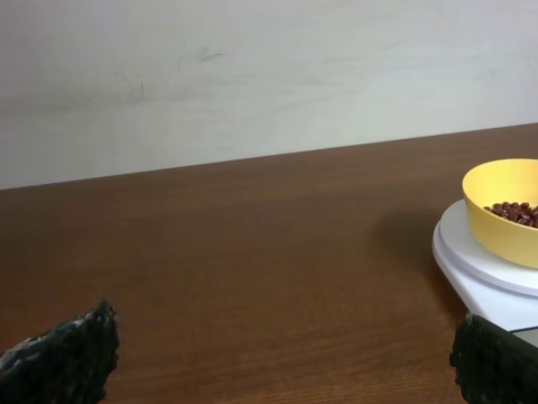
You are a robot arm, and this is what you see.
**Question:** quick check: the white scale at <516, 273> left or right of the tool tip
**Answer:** right

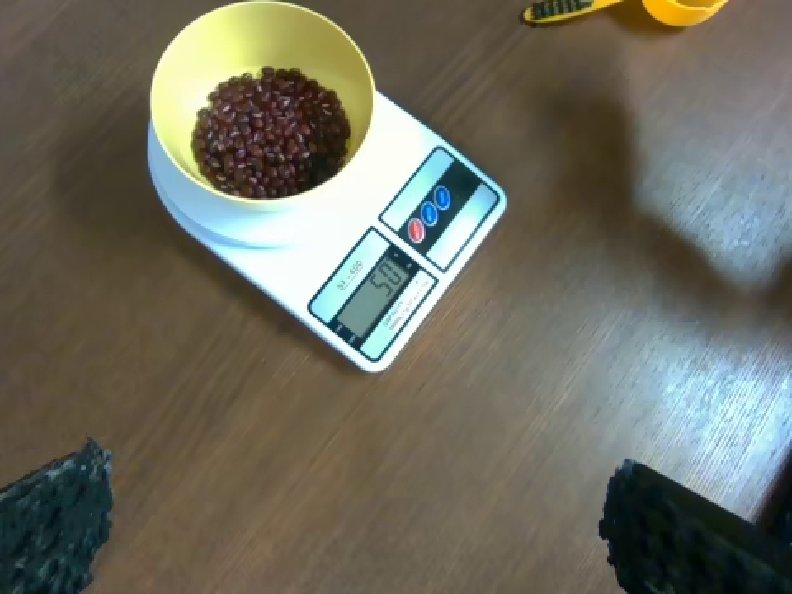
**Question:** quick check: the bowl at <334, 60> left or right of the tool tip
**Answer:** left

